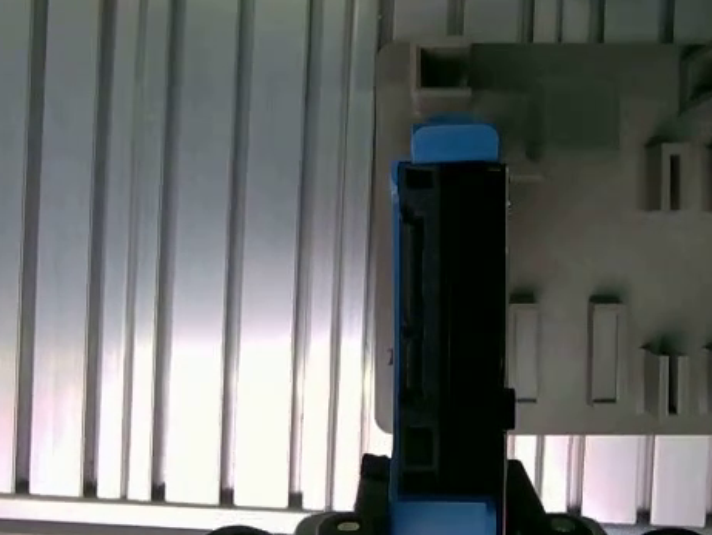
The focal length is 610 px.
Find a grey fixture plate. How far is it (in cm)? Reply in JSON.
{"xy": [634, 173], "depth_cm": 33.8}
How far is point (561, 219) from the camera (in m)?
0.338
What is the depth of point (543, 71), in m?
0.339
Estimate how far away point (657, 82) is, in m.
0.338
